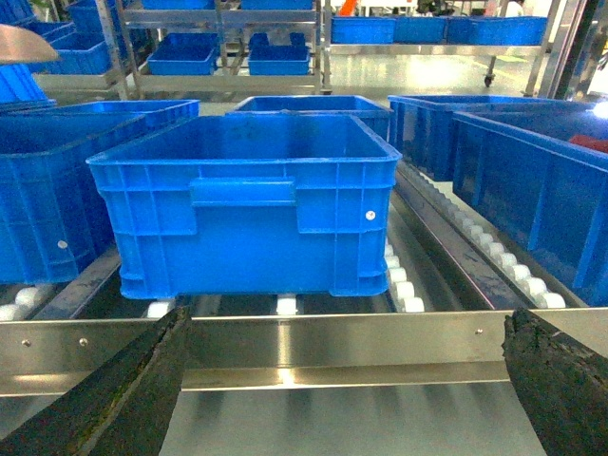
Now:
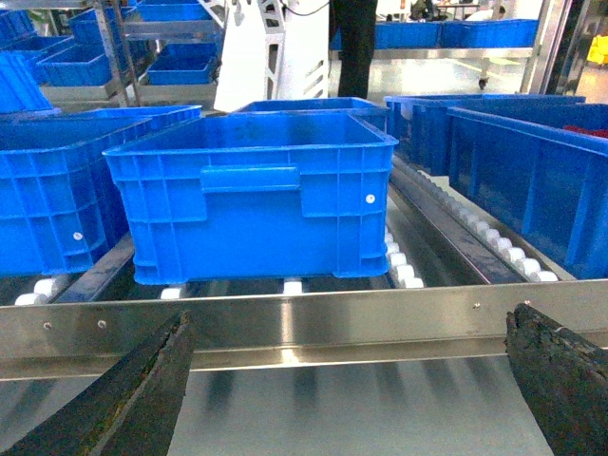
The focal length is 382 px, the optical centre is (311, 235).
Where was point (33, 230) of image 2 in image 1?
[15, 238]
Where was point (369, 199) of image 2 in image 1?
[369, 216]
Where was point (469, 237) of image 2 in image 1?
[473, 253]
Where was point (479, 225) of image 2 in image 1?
[483, 238]
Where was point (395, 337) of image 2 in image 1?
[393, 361]
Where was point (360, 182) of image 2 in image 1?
[360, 199]
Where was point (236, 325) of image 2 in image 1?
[225, 346]
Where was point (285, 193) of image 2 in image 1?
[280, 208]
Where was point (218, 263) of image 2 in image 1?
[208, 278]
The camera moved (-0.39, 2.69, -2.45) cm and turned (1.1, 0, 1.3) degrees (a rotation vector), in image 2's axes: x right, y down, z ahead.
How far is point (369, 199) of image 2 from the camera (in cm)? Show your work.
Match in image 1: (369, 216)
Lens distortion: small
Without the rotation = (369, 216) rotated by (-1.1, 0, -1.3) degrees = (369, 222)
Disparity in y = 222 − 199 = 23 px
Pixels from centre = 222 − 235 = -13 px
Depth = (focal length × move down − pixels from centre × move ahead) ÷ disparity = (382 × 2.69 − (-13) × (-2.45)) ÷ 23 = (1027.58 − 31.85) ÷ 23 = 995.73 ÷ 23 = 43.3 cm
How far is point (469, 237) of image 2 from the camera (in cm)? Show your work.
Match in image 1: (473, 253)
Lens distortion: small
Without the rotation = (473, 253) rotated by (-1.1, 0, -1.3) degrees = (474, 257)
Disparity in y = 257 − 237 = 20 px
Pixels from centre = 257 − 235 = 22 px
Depth = (focal length × move down − pixels from centre × move ahead) ÷ disparity = (382 × 2.69 − 22 × (-2.45)) ÷ 20 = (1027.58 − (-53.9)) ÷ 20 = 1081.48 ÷ 20 = 54.1 cm
